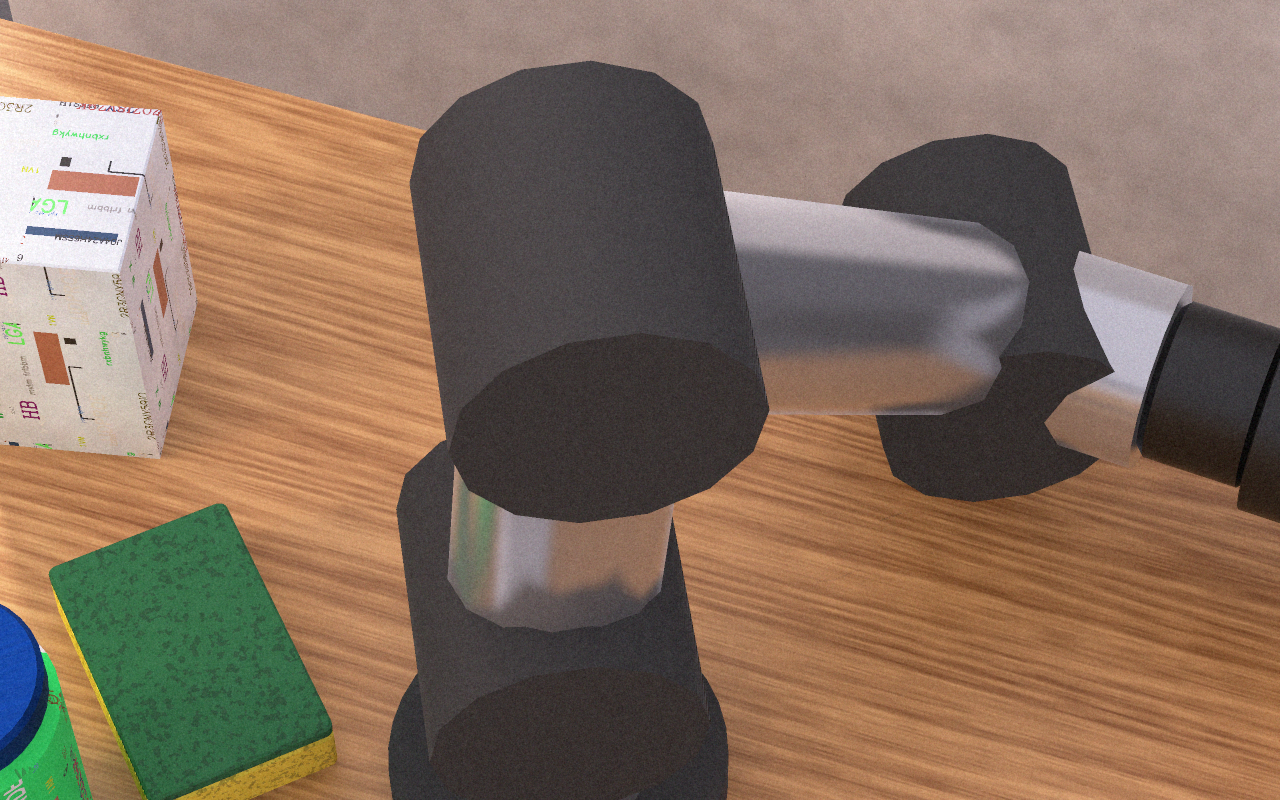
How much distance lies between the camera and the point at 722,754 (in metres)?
1.238

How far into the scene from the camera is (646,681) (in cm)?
111.3

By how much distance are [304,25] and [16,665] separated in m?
0.722

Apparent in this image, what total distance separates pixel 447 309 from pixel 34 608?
37.9 cm

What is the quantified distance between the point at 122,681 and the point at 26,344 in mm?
135

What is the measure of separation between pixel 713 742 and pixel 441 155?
11.96 inches

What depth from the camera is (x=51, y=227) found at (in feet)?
4.157

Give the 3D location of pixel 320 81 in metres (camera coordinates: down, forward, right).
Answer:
(-0.169, 1.840, -0.170)

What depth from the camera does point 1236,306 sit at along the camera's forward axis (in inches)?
68.25

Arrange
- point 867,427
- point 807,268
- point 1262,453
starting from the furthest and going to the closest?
1. point 867,427
2. point 1262,453
3. point 807,268

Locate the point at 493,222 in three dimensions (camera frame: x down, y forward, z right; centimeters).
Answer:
(-5.1, 99.2, -4.2)

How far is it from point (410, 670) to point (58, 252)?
20.3cm

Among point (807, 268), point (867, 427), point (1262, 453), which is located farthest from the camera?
point (867, 427)

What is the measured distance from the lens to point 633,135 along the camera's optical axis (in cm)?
100.5

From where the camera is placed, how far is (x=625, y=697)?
44.06 inches

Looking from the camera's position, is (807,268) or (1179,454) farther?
(1179,454)

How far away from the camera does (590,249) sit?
0.976 metres

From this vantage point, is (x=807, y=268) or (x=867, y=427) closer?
(x=807, y=268)

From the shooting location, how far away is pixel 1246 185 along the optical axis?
65.31 inches

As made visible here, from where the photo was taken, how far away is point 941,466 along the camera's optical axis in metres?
1.270

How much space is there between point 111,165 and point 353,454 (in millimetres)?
154

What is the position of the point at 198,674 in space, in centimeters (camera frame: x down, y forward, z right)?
(10.0, 126.5, -16.1)
